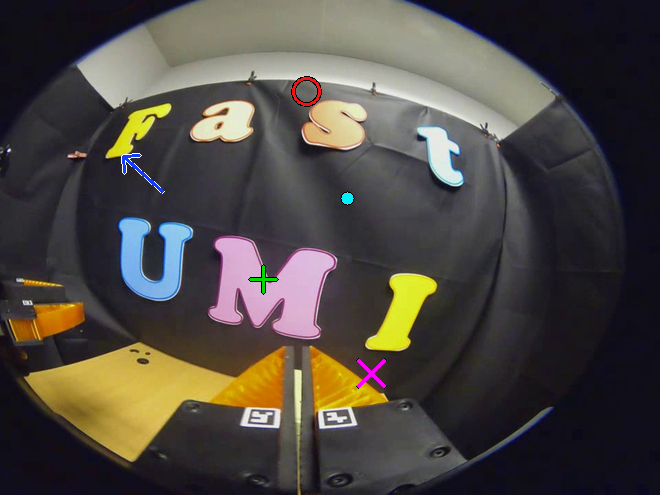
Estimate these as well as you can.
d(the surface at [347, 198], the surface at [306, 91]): 48.2 cm
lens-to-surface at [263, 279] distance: 58.3 cm
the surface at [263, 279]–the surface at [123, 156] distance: 74.4 cm
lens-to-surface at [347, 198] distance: 59.5 cm
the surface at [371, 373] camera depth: 62.9 cm
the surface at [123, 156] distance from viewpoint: 46.9 cm
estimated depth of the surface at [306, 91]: 59.6 cm
